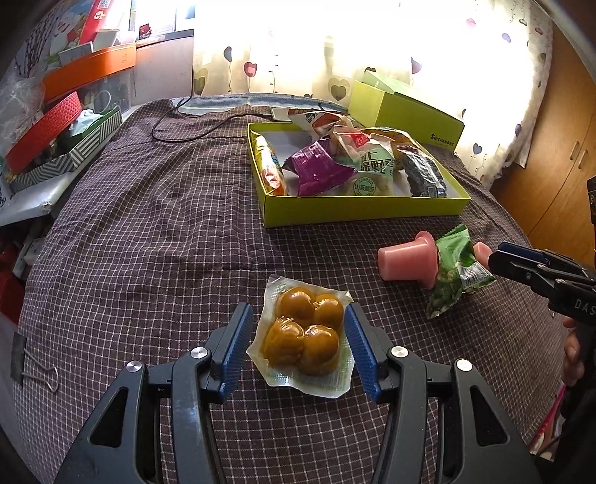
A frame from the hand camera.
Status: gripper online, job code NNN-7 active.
- I'd like the distance from the camera to the dark checked cloth at x=155, y=231.
- 6.7 inches
- Does the spot at x=407, y=429 sit beyond the 4 inches mark from the camera? Return a boolean.
- false
- Estimate the true distance between the dark checked cloth at x=155, y=231 and the spot at x=283, y=85.
- 20.2 inches
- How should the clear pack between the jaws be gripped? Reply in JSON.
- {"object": "clear pack with round brown items", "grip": "gently by both sides", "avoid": "squeezing hard or piercing the wrapper"}
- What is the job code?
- NNN-7
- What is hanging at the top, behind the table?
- A light curtain with heart shapes
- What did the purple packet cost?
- Can't tell from the photo
- Please compare the spot at x=283, y=85 and the spot at x=462, y=337 and say which is nearer to the camera.
- the spot at x=462, y=337
